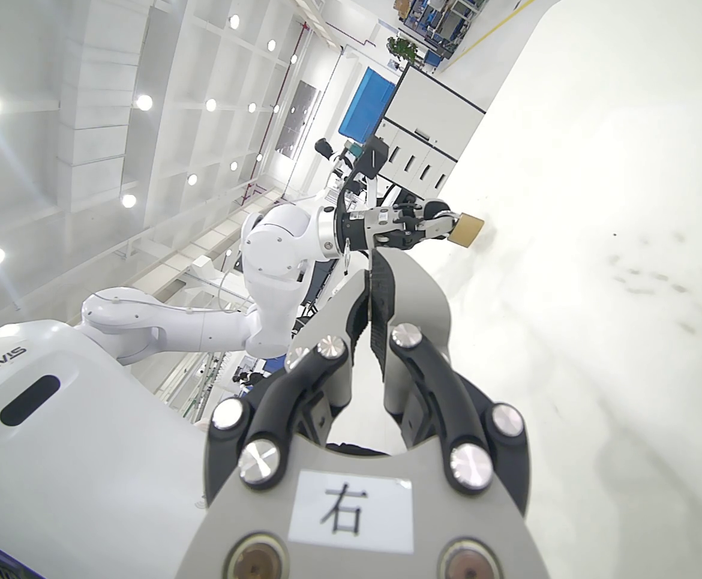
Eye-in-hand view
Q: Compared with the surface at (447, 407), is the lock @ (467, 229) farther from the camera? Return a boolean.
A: True
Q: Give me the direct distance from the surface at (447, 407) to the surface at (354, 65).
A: Looks like 6602mm.
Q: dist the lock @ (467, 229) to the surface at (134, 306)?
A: roughly 553mm
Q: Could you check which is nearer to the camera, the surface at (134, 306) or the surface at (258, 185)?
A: Looks like the surface at (134, 306).
